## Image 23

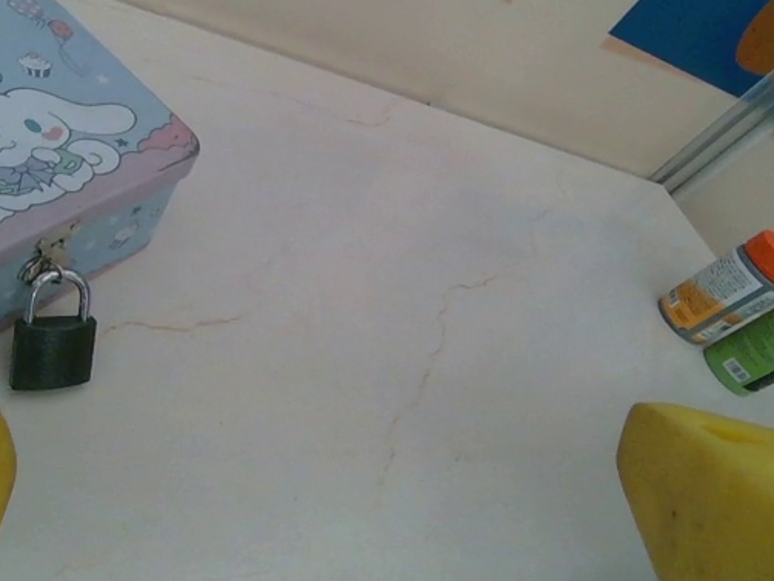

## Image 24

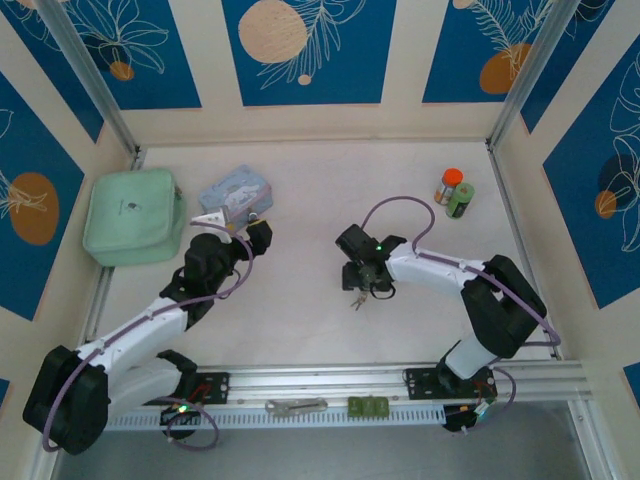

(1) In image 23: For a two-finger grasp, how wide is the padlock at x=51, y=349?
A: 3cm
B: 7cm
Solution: A
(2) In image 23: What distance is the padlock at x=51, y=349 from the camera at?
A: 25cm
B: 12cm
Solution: A
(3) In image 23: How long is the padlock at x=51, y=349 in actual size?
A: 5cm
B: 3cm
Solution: A
